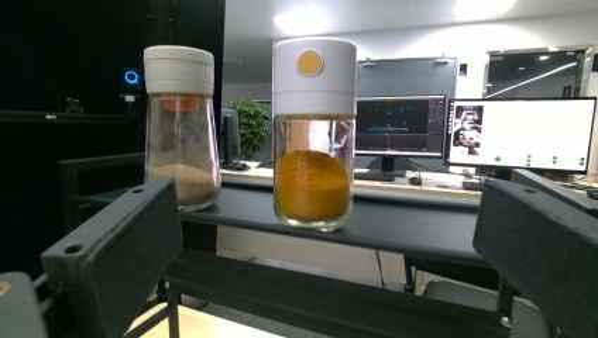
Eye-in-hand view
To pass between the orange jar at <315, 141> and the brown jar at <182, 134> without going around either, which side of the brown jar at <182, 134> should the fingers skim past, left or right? right
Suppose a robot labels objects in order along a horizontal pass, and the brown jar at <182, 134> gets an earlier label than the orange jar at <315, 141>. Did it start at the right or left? left
